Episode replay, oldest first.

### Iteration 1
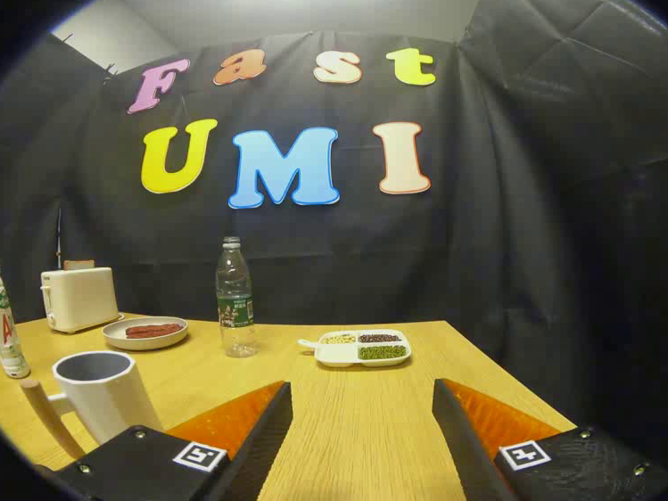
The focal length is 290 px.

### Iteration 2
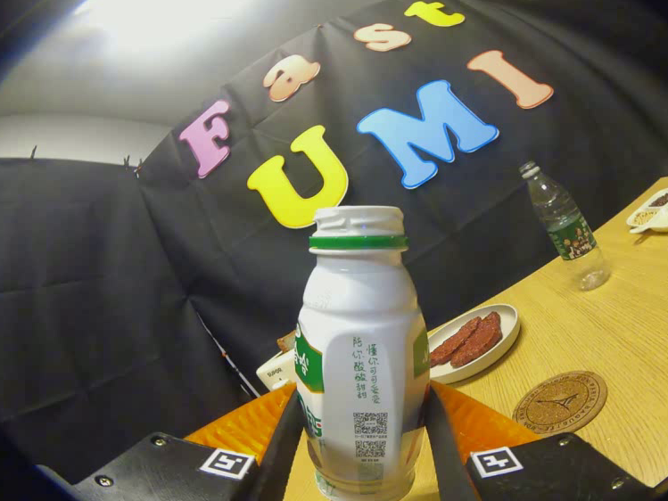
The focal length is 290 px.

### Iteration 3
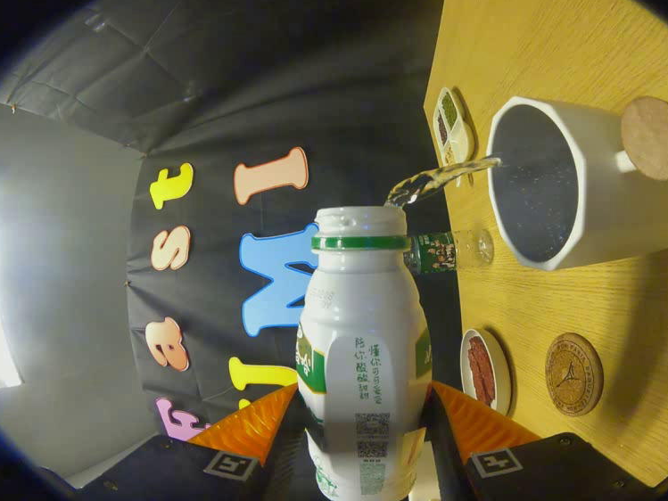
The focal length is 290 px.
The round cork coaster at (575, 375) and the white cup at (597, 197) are one hundred eighty-seven millimetres apart.
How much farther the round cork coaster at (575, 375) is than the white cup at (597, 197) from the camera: eighty-seven millimetres.
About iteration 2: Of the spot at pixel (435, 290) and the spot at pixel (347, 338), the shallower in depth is the spot at pixel (347, 338).
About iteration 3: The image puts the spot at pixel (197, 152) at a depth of one thousand twenty-one millimetres.
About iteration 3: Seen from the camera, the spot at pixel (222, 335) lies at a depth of eight hundred seventy-nine millimetres.
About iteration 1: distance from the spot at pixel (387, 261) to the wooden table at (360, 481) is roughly seven hundred nineteen millimetres
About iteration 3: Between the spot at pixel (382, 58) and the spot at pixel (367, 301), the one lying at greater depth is the spot at pixel (382, 58).
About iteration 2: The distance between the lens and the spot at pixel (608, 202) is five hundred thirty-one millimetres.
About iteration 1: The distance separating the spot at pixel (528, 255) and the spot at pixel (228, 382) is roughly seven hundred ninety-nine millimetres.
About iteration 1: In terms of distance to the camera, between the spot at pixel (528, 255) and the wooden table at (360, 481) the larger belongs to the spot at pixel (528, 255).
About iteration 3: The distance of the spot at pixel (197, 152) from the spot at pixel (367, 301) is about one thousand one hundred seventy-seven millimetres.
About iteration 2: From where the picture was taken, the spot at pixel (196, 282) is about nine hundred thirty millimetres away.
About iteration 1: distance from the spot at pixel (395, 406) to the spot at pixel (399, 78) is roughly one thousand one hundred seven millimetres
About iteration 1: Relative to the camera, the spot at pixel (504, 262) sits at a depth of seven hundred forty-five millimetres.
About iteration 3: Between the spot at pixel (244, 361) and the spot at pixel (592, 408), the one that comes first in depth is the spot at pixel (592, 408).
